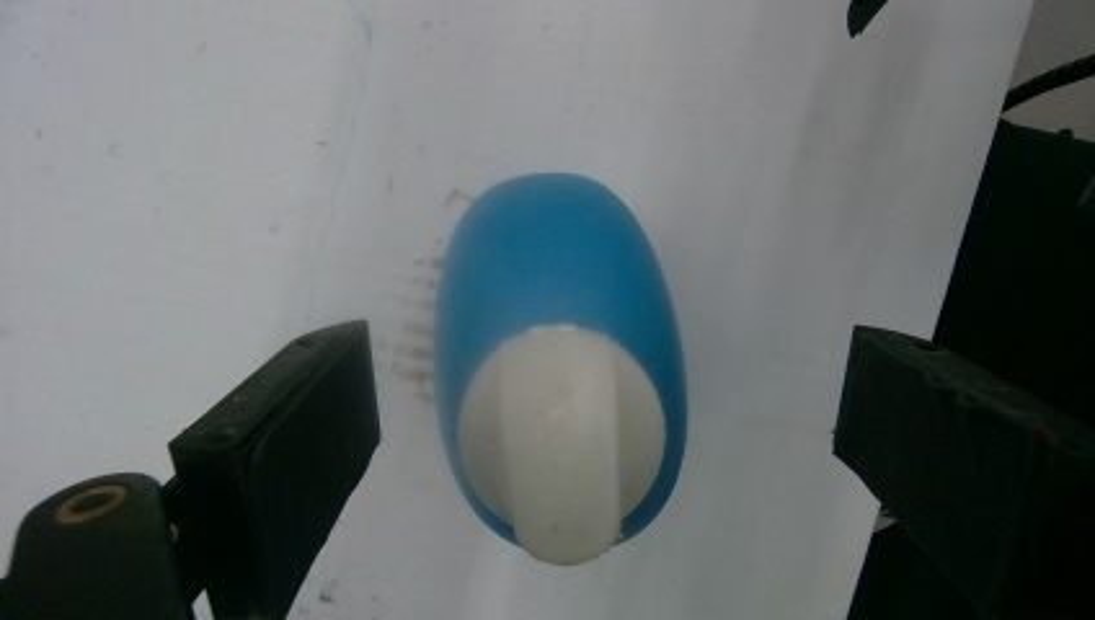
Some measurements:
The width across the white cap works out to 3.1 centimeters.
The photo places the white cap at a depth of 8.2 centimeters.
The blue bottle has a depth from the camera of 8.5 centimeters.
